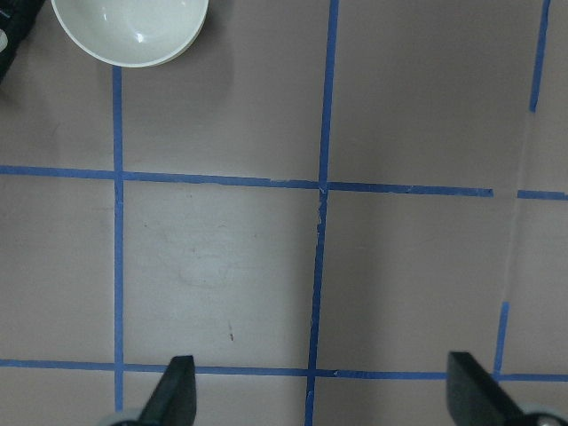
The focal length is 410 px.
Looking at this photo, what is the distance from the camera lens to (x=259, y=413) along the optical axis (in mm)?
525

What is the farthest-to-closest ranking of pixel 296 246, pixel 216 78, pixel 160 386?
pixel 296 246
pixel 216 78
pixel 160 386

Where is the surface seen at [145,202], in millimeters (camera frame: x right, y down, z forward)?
(-165, -14, 481)

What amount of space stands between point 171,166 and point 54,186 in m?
0.137

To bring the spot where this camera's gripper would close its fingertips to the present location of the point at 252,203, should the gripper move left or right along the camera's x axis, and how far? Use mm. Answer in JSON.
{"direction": "left", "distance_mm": 52}

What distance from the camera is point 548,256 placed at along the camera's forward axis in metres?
0.508

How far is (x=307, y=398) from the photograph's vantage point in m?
0.524

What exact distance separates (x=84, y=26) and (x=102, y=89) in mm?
69

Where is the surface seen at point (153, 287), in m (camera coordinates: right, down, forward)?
(-0.159, 0.087, 0.496)

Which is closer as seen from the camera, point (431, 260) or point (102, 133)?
point (102, 133)

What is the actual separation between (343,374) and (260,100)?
351 millimetres

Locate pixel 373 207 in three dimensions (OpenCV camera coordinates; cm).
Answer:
(10.4, -0.9, 49.1)

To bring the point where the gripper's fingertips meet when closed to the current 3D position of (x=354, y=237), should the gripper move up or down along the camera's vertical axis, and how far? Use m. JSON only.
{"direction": "up", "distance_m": 0.030}

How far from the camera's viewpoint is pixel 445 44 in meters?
0.466

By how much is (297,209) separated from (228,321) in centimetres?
16.2

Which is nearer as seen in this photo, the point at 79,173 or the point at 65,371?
the point at 79,173

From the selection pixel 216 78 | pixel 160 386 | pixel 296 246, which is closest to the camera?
pixel 160 386

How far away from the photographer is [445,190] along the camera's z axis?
1.611 feet

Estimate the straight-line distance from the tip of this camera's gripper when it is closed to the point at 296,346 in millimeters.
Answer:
369

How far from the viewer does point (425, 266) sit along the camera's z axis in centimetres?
50.4

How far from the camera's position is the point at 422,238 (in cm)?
49.9

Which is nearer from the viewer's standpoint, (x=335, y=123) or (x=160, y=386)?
(x=160, y=386)

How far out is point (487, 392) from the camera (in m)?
0.116

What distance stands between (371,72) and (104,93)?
0.303 m

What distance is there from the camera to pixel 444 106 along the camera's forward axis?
47.6 centimetres

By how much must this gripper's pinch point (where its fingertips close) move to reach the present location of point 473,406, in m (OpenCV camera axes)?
(0.044, 0.000, -0.037)

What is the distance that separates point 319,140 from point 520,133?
0.238 meters
